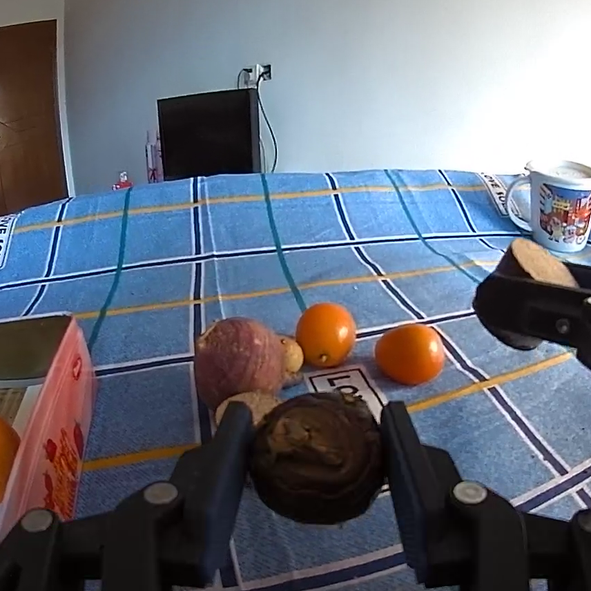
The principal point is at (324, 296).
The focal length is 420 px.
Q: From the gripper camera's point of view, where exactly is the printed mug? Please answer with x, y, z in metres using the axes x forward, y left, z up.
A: (0.417, -0.280, 0.111)
